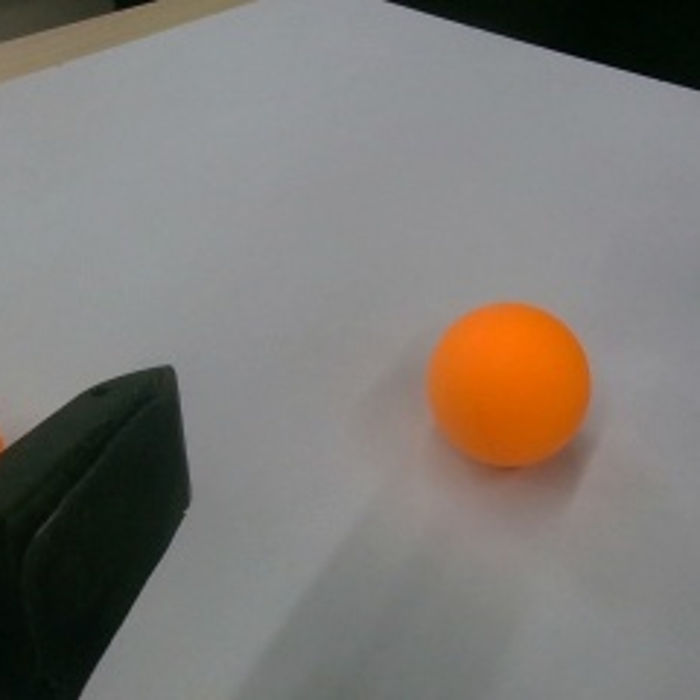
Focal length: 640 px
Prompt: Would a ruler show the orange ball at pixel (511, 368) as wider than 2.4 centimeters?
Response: Yes

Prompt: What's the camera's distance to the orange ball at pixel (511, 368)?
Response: 5.5 inches

